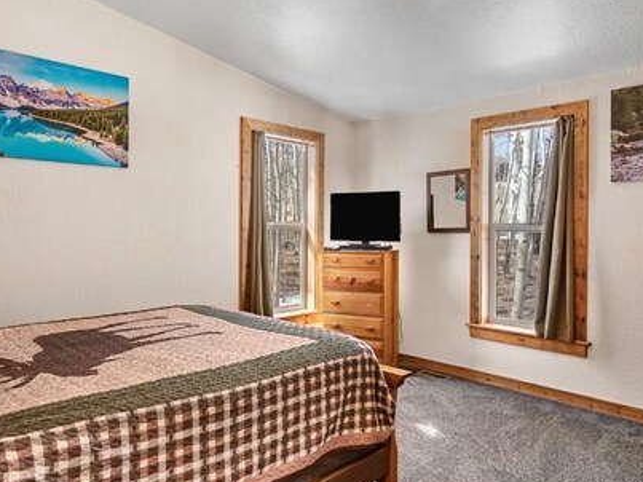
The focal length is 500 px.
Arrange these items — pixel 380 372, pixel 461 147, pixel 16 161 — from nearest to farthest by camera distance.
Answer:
pixel 380 372, pixel 16 161, pixel 461 147

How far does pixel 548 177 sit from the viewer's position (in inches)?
135

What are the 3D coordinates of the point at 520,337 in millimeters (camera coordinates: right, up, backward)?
(1459, -702, -3529)

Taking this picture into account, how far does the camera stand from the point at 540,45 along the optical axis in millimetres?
2814

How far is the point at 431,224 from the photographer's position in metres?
4.12

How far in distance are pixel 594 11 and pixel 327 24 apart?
1.48 meters

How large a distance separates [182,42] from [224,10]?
70 centimetres

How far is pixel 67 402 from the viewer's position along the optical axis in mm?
1486

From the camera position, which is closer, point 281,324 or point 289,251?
point 281,324

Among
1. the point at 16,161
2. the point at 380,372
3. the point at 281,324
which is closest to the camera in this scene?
the point at 380,372

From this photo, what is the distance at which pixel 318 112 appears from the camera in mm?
4497

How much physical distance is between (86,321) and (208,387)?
1429 millimetres

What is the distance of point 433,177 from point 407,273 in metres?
0.86

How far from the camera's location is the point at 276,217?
438 centimetres

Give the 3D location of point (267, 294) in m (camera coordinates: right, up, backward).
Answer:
(-0.41, -0.42, -3.98)

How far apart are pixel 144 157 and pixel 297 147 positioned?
4.69 ft

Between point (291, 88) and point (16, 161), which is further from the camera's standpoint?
point (291, 88)

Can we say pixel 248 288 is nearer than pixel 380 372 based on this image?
No

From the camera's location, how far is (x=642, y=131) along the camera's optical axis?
2.89m

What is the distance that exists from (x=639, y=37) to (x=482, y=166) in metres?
1.42

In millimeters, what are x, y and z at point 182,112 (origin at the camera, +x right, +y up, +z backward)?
(-974, 918, -3650)

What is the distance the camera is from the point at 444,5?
2.57 m

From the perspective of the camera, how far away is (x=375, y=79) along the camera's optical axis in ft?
12.0
